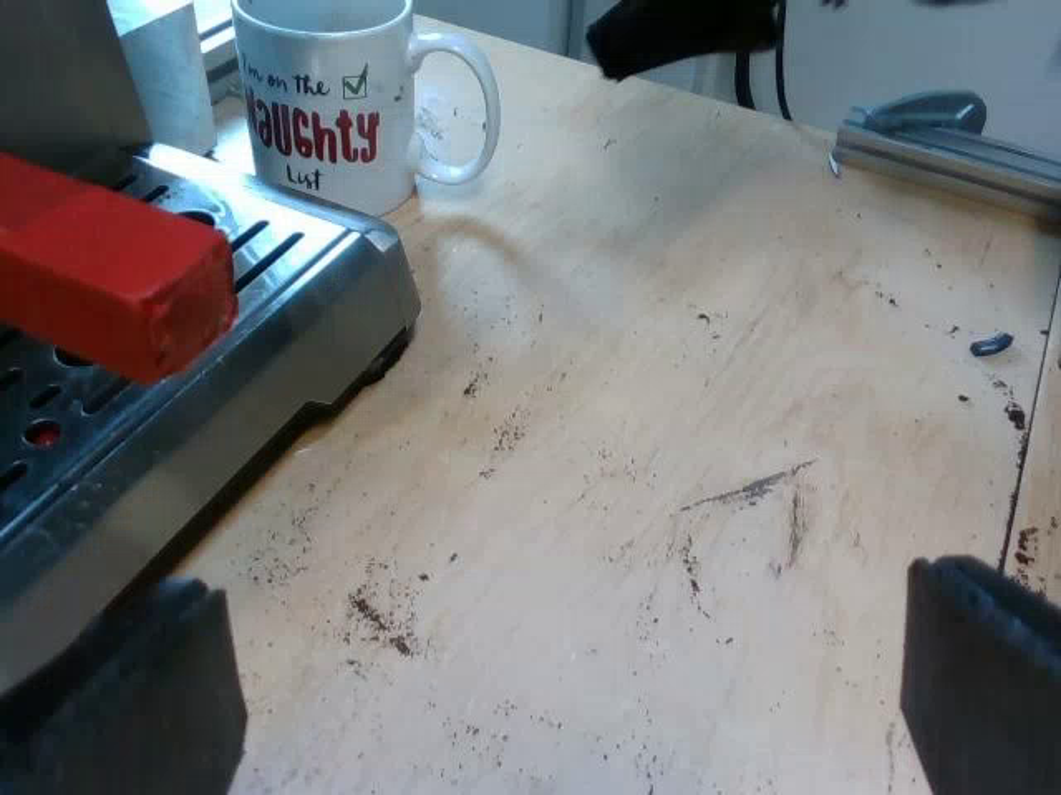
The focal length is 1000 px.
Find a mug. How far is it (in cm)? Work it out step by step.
Position in the image: (329, 67)
Edges: (247, 107), (498, 107)
Apparent size = 498 − 247 = 251 px
Physical size ≈ 11.7 cm
Distance = focal length × physical size ÷ apparent size = 1000 × 11.7 ÷ 251 = 46.6 cm
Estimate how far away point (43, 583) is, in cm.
27.5
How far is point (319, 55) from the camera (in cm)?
43.9
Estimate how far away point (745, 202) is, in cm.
54.4
